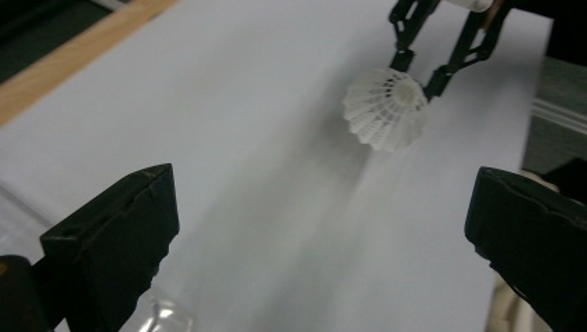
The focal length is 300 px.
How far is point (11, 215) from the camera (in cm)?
27.3
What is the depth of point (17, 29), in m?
1.447
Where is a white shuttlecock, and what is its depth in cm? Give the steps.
Position in the image: (385, 103)
Edges: (357, 80), (416, 138)
Size in the image = √((416 − 357)² + (138 − 80)²) = 83 px
Actual size ≈ 7.0 cm
Distance from the camera = focal length × actual size ÷ size in the image = 300 × 7.0 ÷ 83 = 25.3 cm
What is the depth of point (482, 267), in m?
0.249
